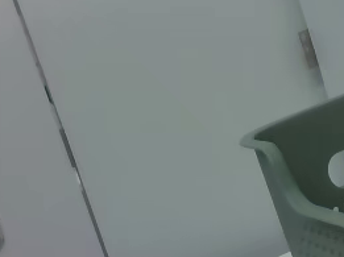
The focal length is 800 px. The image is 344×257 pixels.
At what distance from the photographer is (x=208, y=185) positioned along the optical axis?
3.021 ft

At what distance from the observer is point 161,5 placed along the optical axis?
2.946 ft

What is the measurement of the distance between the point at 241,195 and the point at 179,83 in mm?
150

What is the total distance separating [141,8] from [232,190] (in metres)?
0.234

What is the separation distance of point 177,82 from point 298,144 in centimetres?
36.5

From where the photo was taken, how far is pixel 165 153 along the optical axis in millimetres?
910

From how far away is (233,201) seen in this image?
3.038 feet

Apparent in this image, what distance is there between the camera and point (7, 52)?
87.4 cm

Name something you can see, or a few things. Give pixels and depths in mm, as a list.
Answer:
- small metal fitting (307, 50): 918 mm

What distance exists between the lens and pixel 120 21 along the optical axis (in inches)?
35.12

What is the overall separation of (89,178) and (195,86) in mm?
159

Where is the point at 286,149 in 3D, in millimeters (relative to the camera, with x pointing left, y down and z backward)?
(-80, 15, -553)

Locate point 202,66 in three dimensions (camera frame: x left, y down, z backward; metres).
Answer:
(-0.035, -0.071, -0.910)

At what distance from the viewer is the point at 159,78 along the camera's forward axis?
904 mm

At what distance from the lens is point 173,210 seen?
916 millimetres
